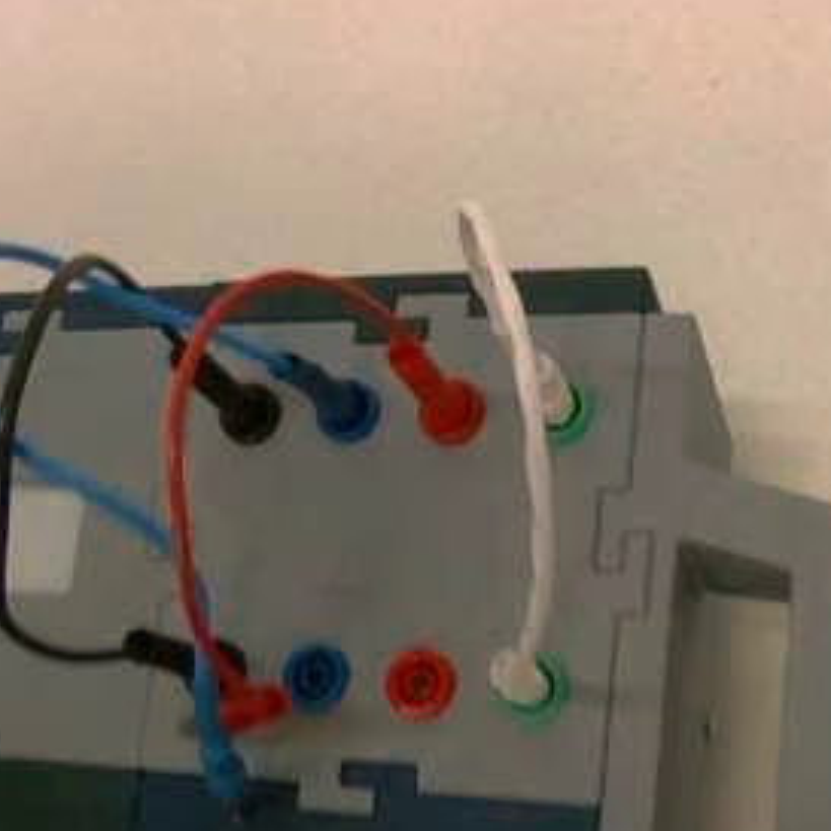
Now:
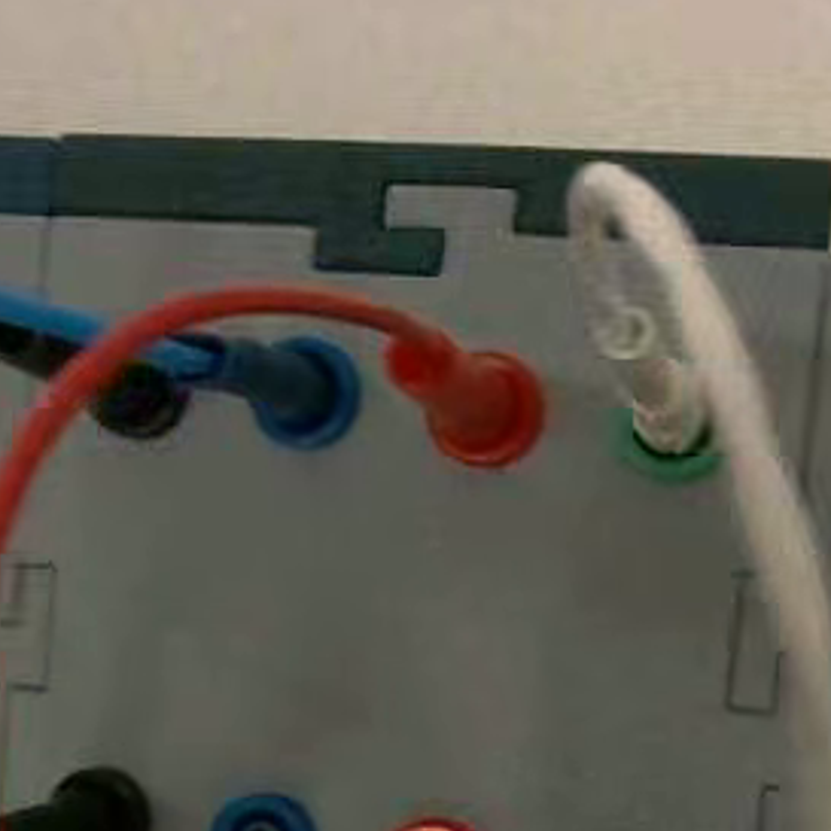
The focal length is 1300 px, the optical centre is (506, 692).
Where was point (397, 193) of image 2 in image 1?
[402, 299]
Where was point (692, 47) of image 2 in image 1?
[610, 252]
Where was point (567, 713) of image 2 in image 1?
[500, 581]
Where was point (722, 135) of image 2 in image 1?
hidden
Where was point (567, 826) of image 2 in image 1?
[501, 648]
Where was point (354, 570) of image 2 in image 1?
[375, 510]
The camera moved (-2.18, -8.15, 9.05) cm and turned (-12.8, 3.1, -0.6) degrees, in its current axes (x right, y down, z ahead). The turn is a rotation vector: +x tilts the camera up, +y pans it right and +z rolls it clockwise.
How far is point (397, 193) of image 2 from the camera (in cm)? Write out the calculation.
Match in image 1: (402, 299)
Lens distortion: small
Corrected for the turn = (402, 299) rotated by (12.8, -3.1, 0.6) degrees = (322, -53)
Parallax in y = -53 - 193 = -246 px
Pixels from centre = -53 - 692 = -745 px
Depth = (focal length * move down - pixels from centre * move ahead) / parallax = (1300 * (-8.15) - (-745) * 9.05) / (-246) = (-10595 - (-6742.25)) / (-246) = -3852.75 / (-246) = 15.7 cm
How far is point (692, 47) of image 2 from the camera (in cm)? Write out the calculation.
Match in image 1: (610, 252)
Lens distortion: small
Corrected for the turn = (610, 252) rotated by (12.8, -3.1, 0.6) degrees = (553, -102)
Parallax in y = -102 - 47 = -149 px
Pixels from centre = -102 - 692 = -794 px
Depth = (focal length * move down - pixels from centre * move ahead) / parallax = (1300 * (-8.15) - (-794) * 9.05) / (-149) = (-10595 - (-7185.7)) / (-149) = -3409.3 / (-149) = 22.9 cm
